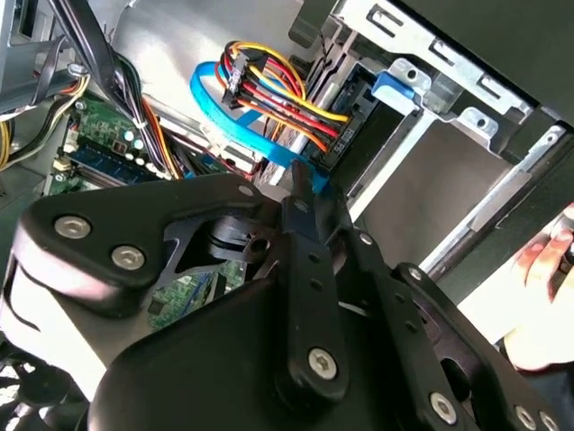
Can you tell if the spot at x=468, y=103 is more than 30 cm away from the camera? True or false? False.
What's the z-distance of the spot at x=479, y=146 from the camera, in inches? 7.7 in.
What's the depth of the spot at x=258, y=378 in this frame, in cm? 6.6 cm.
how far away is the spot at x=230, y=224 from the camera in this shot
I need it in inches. 4.4 in.
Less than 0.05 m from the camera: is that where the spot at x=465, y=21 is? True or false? False.
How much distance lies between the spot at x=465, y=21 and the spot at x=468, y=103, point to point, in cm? 3.6 cm.
